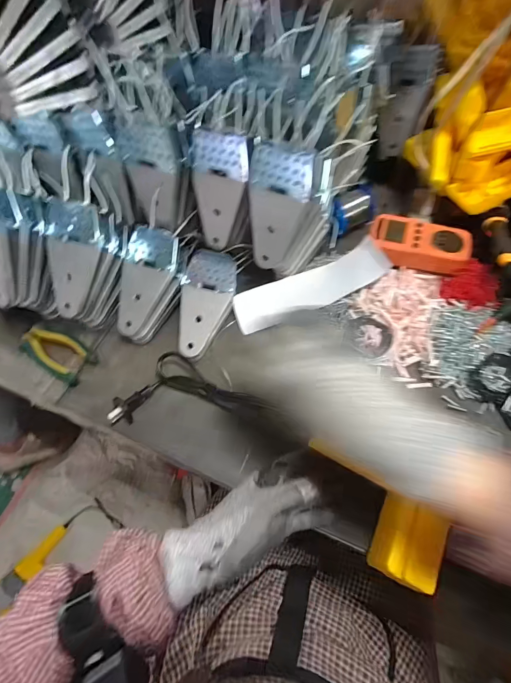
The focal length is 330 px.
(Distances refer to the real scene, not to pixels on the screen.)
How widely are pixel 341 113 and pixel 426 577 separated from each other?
1.654 ft

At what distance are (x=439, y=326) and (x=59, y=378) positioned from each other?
49.6 cm

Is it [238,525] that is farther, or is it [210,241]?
[210,241]

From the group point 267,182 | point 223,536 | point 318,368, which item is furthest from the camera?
point 267,182

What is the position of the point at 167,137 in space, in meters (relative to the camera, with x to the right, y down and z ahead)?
(-0.092, -0.214, 0.352)

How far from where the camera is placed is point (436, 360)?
1.408 ft

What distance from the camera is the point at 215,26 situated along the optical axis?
41.4 centimetres

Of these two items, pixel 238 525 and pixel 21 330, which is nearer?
pixel 238 525

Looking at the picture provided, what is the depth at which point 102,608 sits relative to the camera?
0.26m

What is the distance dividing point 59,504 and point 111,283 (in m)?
0.96

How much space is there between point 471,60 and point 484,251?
8.45 inches

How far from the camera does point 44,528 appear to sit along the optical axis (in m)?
1.03

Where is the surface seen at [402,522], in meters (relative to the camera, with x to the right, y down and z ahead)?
(0.133, 0.163, 0.302)

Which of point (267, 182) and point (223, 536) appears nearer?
point (223, 536)

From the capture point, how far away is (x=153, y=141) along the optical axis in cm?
35.9

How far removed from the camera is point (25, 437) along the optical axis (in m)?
1.04

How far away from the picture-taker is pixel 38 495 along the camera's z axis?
106.2cm

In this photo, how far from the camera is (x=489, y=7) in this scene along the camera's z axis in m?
0.45

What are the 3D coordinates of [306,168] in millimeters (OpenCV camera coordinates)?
(53, -177, 346)

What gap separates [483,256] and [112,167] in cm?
48.6

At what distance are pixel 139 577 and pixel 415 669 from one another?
39.9 centimetres

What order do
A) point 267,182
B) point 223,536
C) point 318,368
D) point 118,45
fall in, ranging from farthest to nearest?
point 118,45 → point 267,182 → point 223,536 → point 318,368

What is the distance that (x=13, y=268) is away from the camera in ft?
1.29
